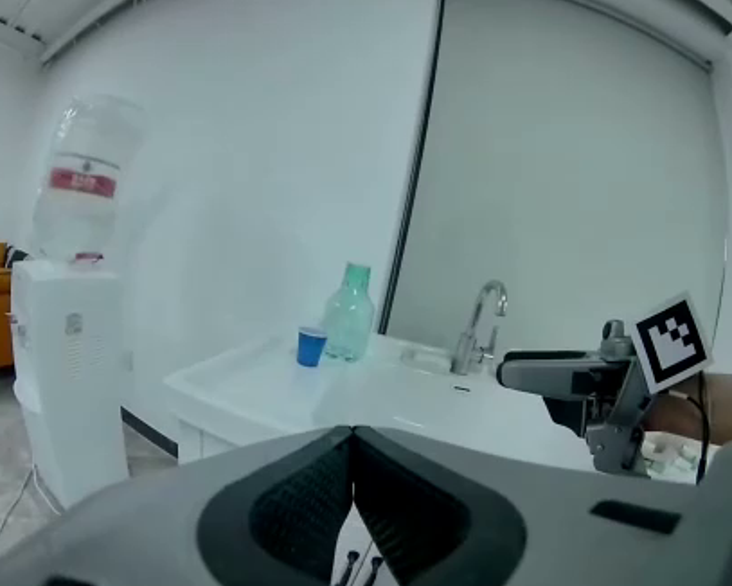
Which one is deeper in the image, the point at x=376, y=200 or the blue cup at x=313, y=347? The point at x=376, y=200 is the farther one.
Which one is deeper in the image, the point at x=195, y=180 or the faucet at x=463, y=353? The point at x=195, y=180 is the farther one.
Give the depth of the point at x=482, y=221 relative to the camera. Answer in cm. It's about 85.3 cm away.
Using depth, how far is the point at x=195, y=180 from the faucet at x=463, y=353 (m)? Close to 1.109 m.
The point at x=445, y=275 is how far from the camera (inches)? 34.5 in, roughly.
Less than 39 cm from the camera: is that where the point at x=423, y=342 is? no
